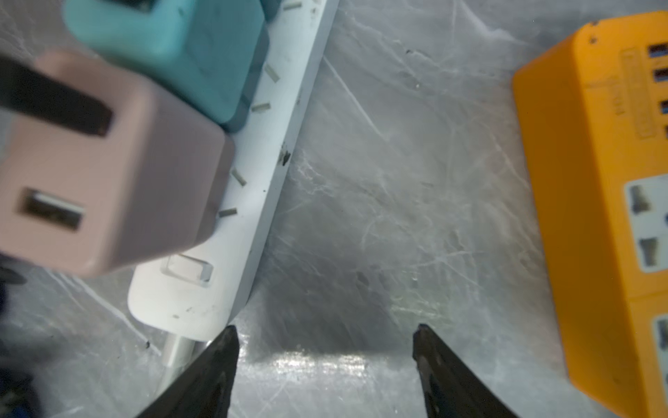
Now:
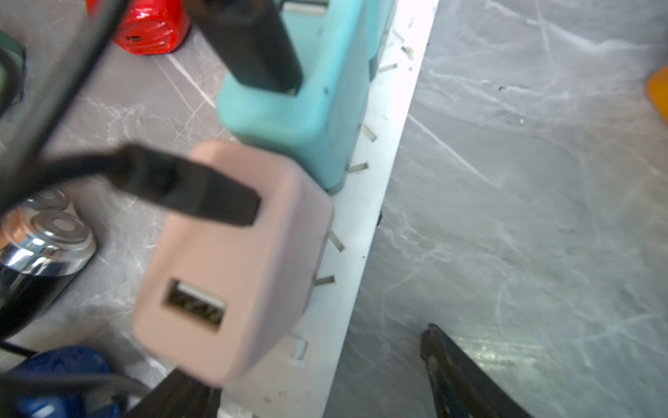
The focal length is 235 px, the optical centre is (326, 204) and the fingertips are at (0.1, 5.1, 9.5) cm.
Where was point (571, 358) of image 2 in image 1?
[406, 277]
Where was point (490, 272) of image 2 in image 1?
[364, 210]
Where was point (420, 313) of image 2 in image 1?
[303, 236]
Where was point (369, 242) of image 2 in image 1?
[270, 178]
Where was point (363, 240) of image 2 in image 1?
[264, 175]
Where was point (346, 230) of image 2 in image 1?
[248, 166]
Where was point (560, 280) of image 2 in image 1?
[413, 221]
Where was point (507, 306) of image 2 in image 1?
[371, 237]
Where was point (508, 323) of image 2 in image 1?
[369, 249]
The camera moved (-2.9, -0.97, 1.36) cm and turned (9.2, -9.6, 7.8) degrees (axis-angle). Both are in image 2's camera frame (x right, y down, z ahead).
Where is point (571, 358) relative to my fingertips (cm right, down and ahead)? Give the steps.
In image 1: (406, 277)
Lens distortion: small
Without the rotation = (406, 277) rotated by (-9.2, 9.6, -7.8) degrees = (474, 313)
Disparity in x = 474 − 571 = -97 px
Pixels from centre = 474 − 326 = 148 px
Depth = (focal length × move right − pixels from centre × move ahead) / disparity = (235 × (-2.9) − 148 × 1.36) / (-97) = (-681.5 − 201.28) / (-97) = -882.78 / (-97) = 9.1 cm
Right of the camera ≈ 9.5 cm
Down from the camera ≈ 5.6 cm
From the fingertips = (right, down, depth) − fingertips = (9.5, 5.6, 9.1) − (0.1, 5.1, 9.5) = (9.4, 0.5, -0.4) cm
Would closing now pinch that exact spot? no
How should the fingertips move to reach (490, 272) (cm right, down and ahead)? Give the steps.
In image 1: (364, 210)
Lens distortion: small
Without the rotation = (364, 210) rotated by (-9.2, 9.6, -7.8) degrees = (410, 241)
Disparity in x = 410 − 490 = -80 px
Pixels from centre = 410 − 326 = 84 px
Depth = (focal length × move right − pixels from centre × move ahead) / disparity = (235 × (-2.9) − 84 × 1.36) / (-80) = (-681.5 − 114.24) / (-80) = -795.74 / (-80) = 9.9 cm
Right of the camera ≈ 7.0 cm
Down from the camera ≈ 2.7 cm
From the fingertips = (right, down, depth) − fingertips = (7.0, 2.7, 9.9) − (0.1, 5.1, 9.5) = (6.9, -2.4, 0.4) cm
Would closing now pinch that exact spot? no
